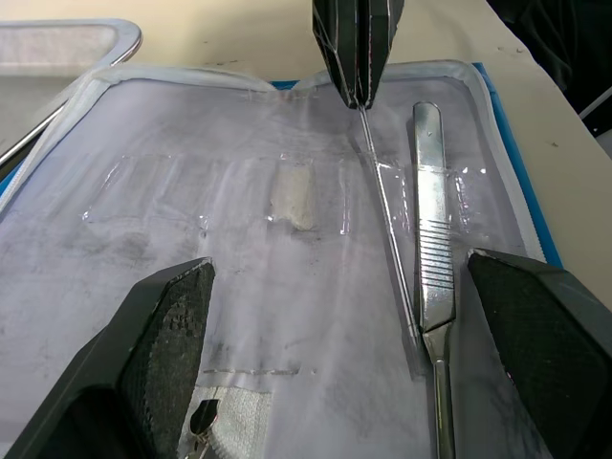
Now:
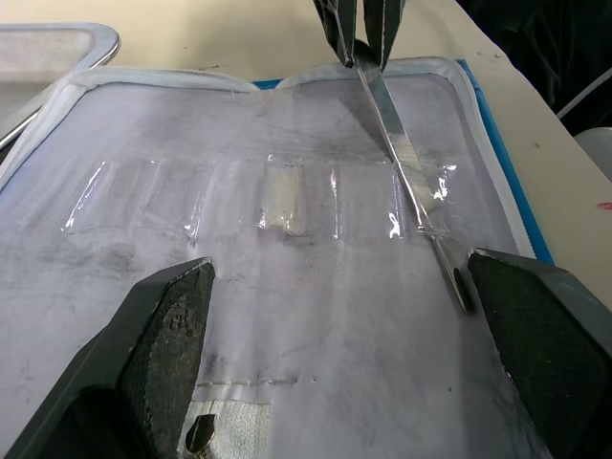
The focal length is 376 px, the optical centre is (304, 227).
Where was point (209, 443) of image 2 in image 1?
[212, 426]
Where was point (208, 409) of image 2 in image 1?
[213, 394]
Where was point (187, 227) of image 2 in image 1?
[200, 218]
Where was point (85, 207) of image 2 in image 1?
[104, 198]
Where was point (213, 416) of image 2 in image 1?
[217, 401]
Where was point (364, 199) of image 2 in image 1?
[373, 198]
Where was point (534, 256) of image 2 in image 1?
[542, 258]
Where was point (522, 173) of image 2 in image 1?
[534, 177]
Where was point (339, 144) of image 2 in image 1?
[352, 144]
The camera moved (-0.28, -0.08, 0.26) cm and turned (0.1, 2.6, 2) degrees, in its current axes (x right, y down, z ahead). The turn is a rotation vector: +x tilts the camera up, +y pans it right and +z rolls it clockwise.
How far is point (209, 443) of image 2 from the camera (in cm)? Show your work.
Same point in image 1: (212, 426)
Lens distortion: small
Corrected for the turn = (212, 426) rotated by (-0.1, -2.6, -2) degrees = (201, 433)
Disparity in y = 433 − 443 = -10 px
Pixels from centre = 433 − 227 = 206 px
Depth = (focal length × move down − pixels from centre × move ahead) ÷ disparity = (376 × (-0.08) − 206 × 0.26) ÷ (-10) = (-30.08 − 53.56) ÷ (-10) = -83.64 ÷ (-10) = 8.4 cm
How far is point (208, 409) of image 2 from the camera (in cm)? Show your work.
Same point in image 1: (213, 394)
Lens distortion: small
Corrected for the turn = (213, 394) rotated by (-0.1, -2.6, -2) degrees = (201, 400)
Disparity in y = 400 − 409 = -9 px, too small to triangulate
Depth ≈ 8.4 cm
